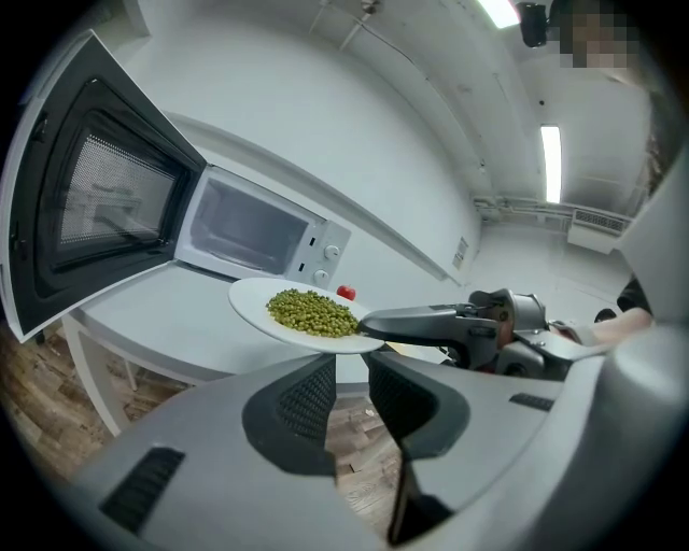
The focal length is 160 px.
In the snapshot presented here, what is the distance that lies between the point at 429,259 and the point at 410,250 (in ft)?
1.32

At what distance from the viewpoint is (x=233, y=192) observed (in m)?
0.32

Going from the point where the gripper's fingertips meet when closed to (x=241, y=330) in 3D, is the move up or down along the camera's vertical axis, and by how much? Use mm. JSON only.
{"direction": "down", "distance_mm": 36}

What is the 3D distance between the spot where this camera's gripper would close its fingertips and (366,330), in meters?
0.02

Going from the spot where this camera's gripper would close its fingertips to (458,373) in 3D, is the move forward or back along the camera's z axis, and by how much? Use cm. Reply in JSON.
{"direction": "back", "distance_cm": 4.6}

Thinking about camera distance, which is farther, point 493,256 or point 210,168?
point 493,256

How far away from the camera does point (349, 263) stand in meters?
1.87

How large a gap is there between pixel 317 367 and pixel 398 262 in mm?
2293

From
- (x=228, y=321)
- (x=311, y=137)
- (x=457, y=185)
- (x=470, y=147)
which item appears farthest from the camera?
(x=457, y=185)

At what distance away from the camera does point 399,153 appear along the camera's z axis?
62.20 inches

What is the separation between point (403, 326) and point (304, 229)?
39.7 centimetres

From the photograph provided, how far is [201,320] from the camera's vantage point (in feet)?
0.65

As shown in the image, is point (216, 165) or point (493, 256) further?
point (493, 256)

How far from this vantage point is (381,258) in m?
2.08

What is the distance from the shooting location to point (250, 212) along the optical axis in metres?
0.36

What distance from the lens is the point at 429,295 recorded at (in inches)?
110.95

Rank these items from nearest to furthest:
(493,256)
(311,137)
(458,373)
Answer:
(458,373) < (311,137) < (493,256)

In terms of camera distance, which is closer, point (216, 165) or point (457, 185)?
point (216, 165)

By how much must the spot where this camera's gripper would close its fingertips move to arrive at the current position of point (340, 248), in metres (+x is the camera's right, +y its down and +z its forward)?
(-0.026, -0.134, 0.358)

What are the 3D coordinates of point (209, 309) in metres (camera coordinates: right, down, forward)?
(-0.239, 0.059, 0.232)

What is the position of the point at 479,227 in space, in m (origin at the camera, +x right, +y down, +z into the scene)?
(2.918, -1.060, 2.929)

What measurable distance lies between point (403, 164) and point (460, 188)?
4.792 ft

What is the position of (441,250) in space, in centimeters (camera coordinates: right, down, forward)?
(155.9, -41.9, 243.8)

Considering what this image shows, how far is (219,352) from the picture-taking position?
16.6 centimetres

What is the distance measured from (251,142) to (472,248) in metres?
3.98

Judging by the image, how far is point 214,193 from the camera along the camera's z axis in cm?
29.9

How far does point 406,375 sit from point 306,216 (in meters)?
0.43
